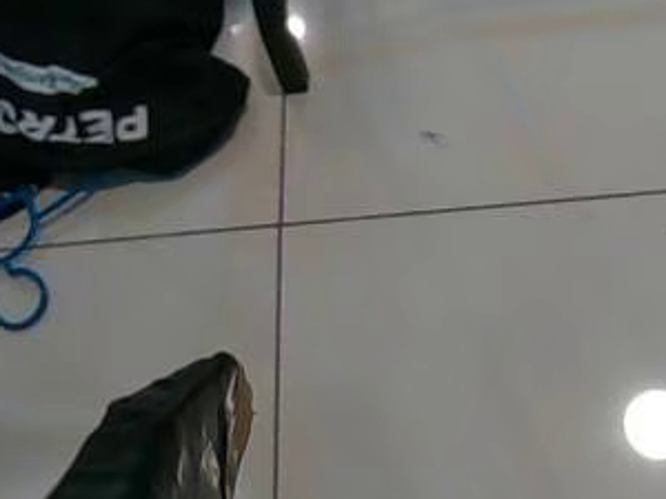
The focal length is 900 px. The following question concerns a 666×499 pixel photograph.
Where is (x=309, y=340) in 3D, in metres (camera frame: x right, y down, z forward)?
(-0.018, 0.074, 0.742)

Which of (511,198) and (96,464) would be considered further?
(511,198)

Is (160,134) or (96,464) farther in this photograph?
(160,134)

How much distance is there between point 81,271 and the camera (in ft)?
2.651

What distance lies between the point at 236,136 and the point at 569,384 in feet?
1.205

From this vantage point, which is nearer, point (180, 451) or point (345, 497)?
point (180, 451)

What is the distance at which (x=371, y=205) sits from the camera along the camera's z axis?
77.2cm

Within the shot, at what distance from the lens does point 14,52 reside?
2.757 feet

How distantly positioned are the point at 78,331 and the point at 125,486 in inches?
29.19

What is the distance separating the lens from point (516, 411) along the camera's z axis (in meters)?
0.683

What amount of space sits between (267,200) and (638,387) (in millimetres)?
351

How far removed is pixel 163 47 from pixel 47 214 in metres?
0.181

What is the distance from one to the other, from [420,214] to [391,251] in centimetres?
4.1

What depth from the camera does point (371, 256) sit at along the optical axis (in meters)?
0.756

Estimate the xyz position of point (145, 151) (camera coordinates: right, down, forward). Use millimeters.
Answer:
(-161, -85, 803)

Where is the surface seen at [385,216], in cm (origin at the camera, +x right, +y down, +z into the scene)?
(4.6, -2.9, 76.6)

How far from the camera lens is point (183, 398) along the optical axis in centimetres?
9.3

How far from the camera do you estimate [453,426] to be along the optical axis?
690mm

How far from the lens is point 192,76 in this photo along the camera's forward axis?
0.813 meters

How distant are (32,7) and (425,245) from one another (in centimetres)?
42.4

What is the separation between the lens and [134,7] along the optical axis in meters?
0.829
